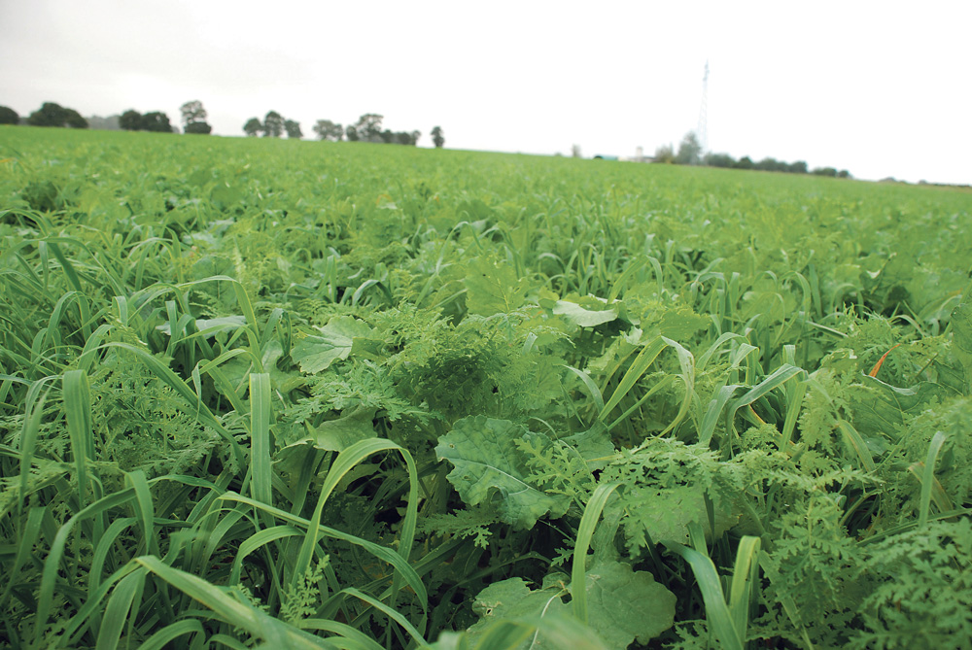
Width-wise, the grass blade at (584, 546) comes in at 0.010 meters.
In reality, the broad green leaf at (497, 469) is 0.086 meters wide.
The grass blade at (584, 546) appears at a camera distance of 0.408 meters.
